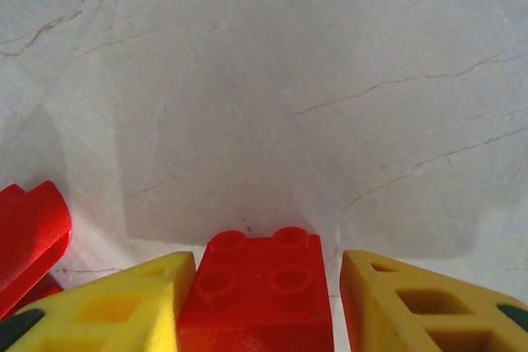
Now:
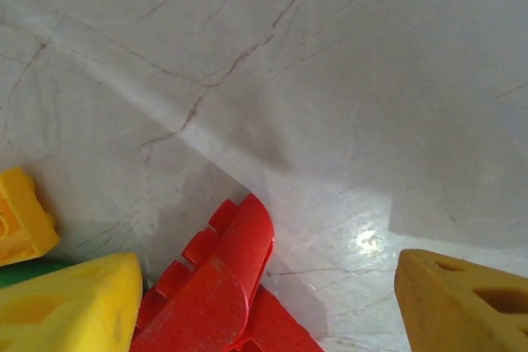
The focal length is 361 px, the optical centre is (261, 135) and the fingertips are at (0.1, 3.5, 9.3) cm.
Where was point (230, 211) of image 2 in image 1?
[14, 197]
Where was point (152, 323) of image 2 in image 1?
out of view
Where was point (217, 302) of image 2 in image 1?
out of view
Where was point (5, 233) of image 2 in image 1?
out of view
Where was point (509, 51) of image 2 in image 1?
[307, 71]
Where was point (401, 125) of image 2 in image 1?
[205, 128]
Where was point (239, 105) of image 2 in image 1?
[40, 82]
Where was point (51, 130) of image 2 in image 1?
out of view
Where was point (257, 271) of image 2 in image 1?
[24, 266]
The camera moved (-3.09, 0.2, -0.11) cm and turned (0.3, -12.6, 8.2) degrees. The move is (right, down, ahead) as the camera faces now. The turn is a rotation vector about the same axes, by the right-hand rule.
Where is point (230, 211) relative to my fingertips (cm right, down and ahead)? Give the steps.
In image 1: (14, 197)
Lens distortion: small
With the camera's turn undone = (14, 197) rotated by (-0.3, 12.6, -8.2) degrees = (126, 218)
Shift in x = 126 - 230 = -104 px
Pixels from centre = 126 - 261 = -135 px
Depth = (focal length * move right - pixels from centre * move ahead) / shift = (361 * (-3.09) - (-135) * (-0.11)) / (-104) = (-1115.49 - 14.85) / (-104) = -1130.34 / (-104) = 10.9 cm
Right of the camera = (x - centre x) * depth / focal length = (230 - 261) * 10.9 / 361 = -0.9 cm
Down from the camera = (y - centre y) * depth / focal length = (211 - 135) * 10.9 / 361 = 2.3 cm
Offset = (right, down, depth) - fingertips = (-0.9, 2.3, 10.9) - (0.1, 3.5, 9.3) = (-1.0, -1.2, 1.6) cm
If I closed now, would that point be between the fingertips? no
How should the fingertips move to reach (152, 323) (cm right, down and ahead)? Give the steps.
In image 1: out of view, so can't triangulate
Estimated depth: about 9.5 cm
Right of the camera = (x - centre x) * depth / focal length = (152 - 261) * 9.5 / 361 = -2.9 cm
Down from the camera = (y - centre y) * depth / focal length = (323 - 135) * 9.5 / 361 = 4.9 cm
Offset = (right, down, depth) - fingertips = (-2.9, 4.9, 9.5) - (0.1, 3.5, 9.3) = (-3.0, 1.4, 0.2) cm
If I closed now, would that point be between the fingertips? maybe
